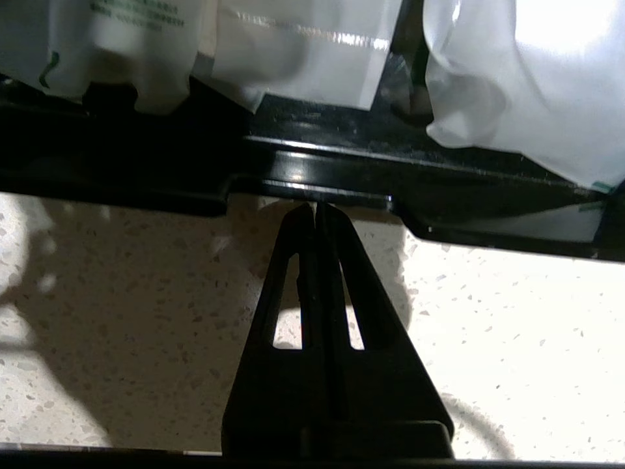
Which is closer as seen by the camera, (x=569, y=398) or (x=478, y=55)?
(x=478, y=55)

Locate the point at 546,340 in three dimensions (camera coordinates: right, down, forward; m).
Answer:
(0.100, 0.046, 0.188)

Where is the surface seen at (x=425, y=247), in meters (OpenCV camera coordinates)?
(0.041, 0.005, 0.159)

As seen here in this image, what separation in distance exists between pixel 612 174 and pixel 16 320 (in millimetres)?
204

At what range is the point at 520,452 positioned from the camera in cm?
21.6

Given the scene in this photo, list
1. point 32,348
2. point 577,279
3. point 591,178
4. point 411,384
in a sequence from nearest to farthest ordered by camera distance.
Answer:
point 411,384 → point 591,178 → point 32,348 → point 577,279

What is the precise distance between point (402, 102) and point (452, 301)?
85 mm

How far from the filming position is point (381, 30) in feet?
0.337

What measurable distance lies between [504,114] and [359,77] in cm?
3.6

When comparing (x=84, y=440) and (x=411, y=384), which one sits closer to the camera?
(x=411, y=384)

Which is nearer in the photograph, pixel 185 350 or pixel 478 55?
pixel 478 55

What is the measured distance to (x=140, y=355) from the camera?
0.161m

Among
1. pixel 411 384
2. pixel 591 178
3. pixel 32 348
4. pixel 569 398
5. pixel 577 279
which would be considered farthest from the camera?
pixel 569 398

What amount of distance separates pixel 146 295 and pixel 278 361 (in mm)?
88

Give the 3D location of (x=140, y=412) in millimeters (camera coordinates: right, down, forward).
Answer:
(-74, 76, 174)

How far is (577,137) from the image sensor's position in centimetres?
11.3

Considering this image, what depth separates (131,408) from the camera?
0.172 metres

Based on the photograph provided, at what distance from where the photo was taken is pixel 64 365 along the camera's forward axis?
6.25 inches

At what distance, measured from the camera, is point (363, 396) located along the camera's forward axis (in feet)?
0.246

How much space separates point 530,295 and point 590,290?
1.03 inches

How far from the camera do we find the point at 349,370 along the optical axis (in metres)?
0.080

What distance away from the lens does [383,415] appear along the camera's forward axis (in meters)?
0.072

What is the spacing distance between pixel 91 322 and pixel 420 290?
0.127 meters
